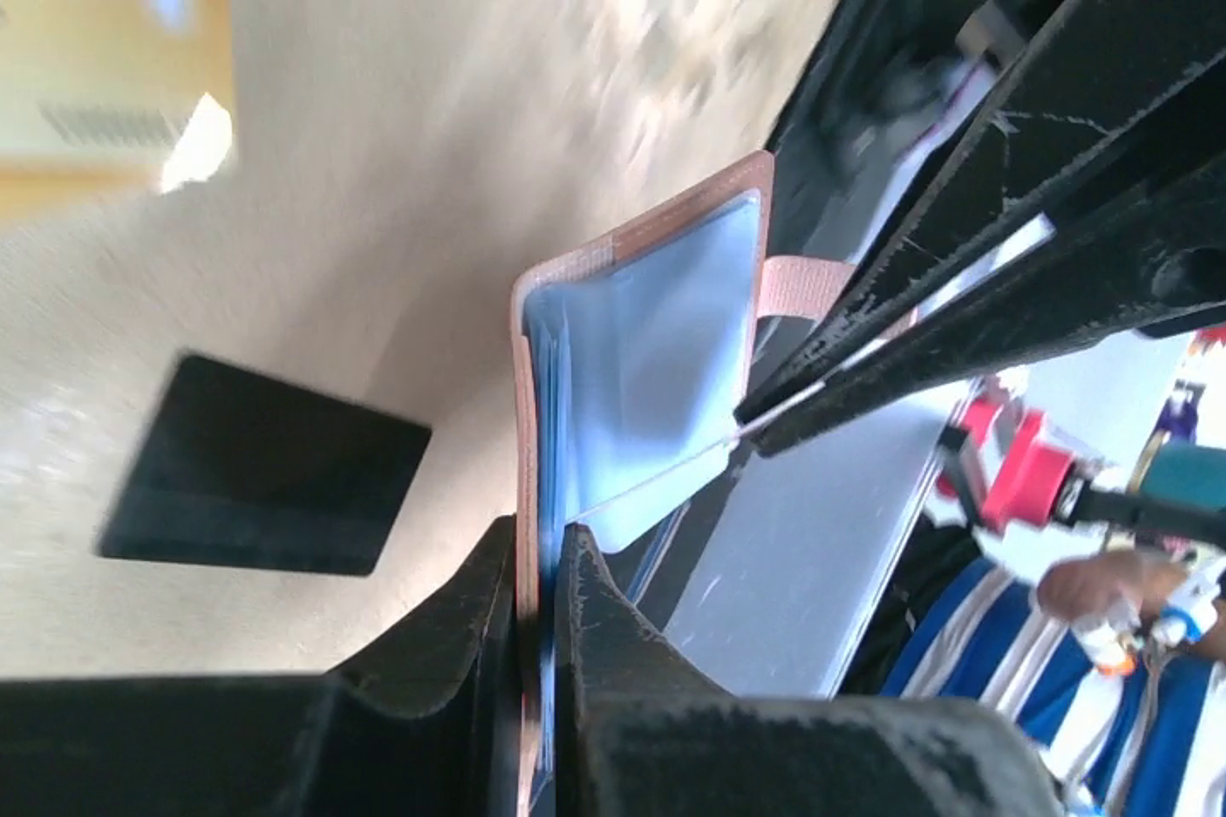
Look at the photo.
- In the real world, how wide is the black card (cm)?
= 5.4
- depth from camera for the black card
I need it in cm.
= 20.2
